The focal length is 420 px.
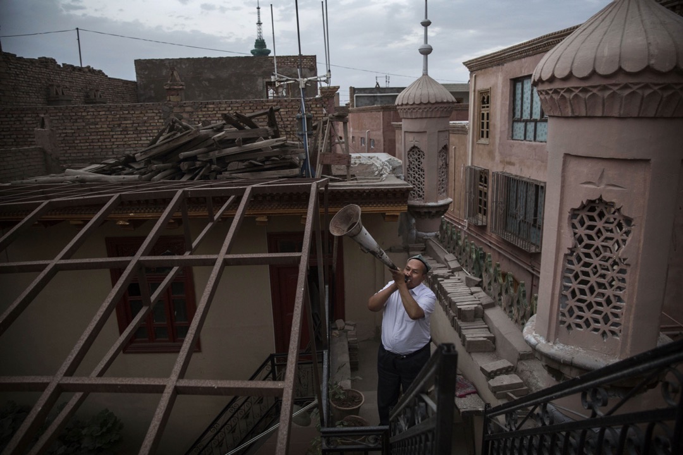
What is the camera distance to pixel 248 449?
6359 millimetres

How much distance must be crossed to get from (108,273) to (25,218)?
4.40m

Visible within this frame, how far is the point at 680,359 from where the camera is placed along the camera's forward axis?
134 cm

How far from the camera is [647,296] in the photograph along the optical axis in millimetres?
3076

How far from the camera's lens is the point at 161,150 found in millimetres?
7262

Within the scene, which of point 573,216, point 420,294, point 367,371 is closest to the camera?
point 573,216

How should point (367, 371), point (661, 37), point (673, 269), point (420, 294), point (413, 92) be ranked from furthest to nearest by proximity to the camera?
point (413, 92)
point (367, 371)
point (673, 269)
point (420, 294)
point (661, 37)

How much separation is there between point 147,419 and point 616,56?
8659 mm

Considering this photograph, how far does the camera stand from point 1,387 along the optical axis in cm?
219

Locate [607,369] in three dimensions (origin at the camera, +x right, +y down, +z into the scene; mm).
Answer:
(1062, 567, 1680)

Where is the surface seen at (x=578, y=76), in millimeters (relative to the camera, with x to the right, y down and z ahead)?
(1624, -1034, 2883)

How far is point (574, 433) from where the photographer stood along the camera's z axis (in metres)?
2.23

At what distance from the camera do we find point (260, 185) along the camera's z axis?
4215 millimetres

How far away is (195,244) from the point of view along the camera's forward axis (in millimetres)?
4398

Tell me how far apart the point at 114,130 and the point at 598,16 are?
10.4 m

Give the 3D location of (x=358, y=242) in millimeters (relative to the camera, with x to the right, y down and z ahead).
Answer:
(173, 154, 4344)

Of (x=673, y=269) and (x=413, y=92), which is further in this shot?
(x=413, y=92)

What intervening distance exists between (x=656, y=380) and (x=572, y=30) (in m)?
7.53

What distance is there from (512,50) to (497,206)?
4.15 metres

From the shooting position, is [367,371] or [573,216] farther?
[367,371]

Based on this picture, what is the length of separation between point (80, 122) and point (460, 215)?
40.4ft

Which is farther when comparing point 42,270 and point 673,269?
point 673,269

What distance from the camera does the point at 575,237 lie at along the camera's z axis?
3.28m
